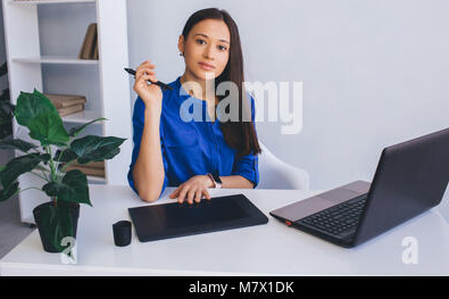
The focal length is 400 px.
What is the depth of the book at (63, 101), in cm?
275.3
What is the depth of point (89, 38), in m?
2.57
